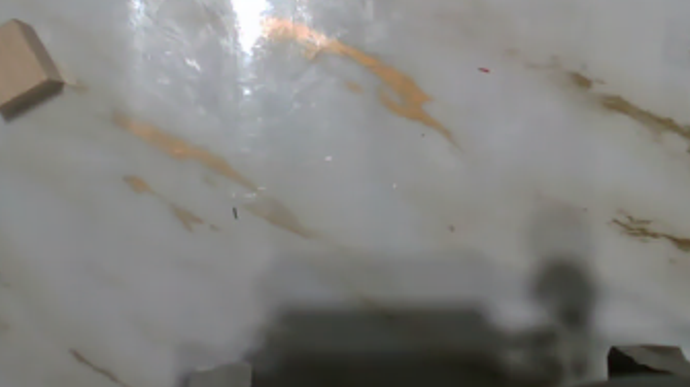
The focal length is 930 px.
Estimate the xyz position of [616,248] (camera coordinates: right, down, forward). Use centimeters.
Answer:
(12.4, 2.5, 44.1)

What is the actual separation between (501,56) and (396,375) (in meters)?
0.154

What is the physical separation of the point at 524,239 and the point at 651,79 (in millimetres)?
93

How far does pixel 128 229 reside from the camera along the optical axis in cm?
42.1

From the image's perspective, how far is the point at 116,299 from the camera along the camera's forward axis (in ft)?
1.384

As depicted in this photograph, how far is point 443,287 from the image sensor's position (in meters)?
0.435

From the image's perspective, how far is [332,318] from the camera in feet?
1.414

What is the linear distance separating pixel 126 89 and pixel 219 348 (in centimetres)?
12.6

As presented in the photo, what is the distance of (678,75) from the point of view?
0.439m

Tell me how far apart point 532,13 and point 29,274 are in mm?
258

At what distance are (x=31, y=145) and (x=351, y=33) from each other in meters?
0.155

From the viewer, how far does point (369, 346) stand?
433 millimetres

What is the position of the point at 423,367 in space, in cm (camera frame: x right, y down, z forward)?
(3.5, 8.0, 43.6)

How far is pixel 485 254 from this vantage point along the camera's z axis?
436mm

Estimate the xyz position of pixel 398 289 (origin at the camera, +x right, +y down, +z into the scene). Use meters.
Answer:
(0.024, 0.044, 0.433)

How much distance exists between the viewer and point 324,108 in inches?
16.77

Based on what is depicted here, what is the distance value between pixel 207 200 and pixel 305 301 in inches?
2.55

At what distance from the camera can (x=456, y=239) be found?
0.435 meters
